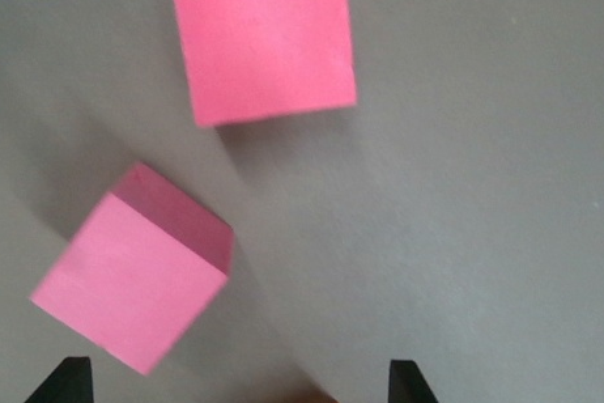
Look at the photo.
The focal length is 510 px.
Prompt: Does a 0.11m opening suffice to grasp the pink block near x=144, y=263 across its width?
Response: Yes

Prompt: What depth does the camera see the pink block near x=144, y=263 at, in m? A rough figure will do. Digits only.
Response: 0.21

